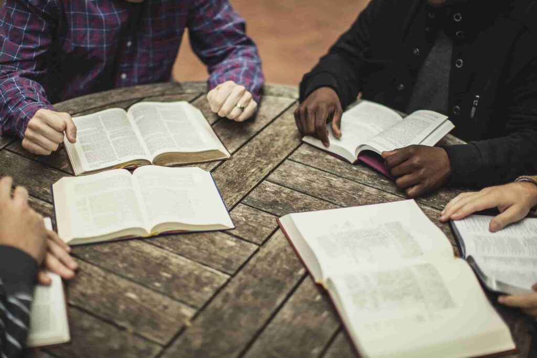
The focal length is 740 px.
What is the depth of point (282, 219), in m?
1.316
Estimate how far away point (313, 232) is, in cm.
127.4
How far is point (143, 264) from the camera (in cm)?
121.4
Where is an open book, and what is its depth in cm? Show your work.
Location: (137, 204)
Edges: (55, 208), (221, 199)
Size in pixels = sqrt((221 - 55)^2 + (208 - 199)^2) = 166 px
Actual size ≈ 29.0 cm
Depth = focal length * actual size / size in pixels = 740 * 29.0 / 166 = 129.3 cm
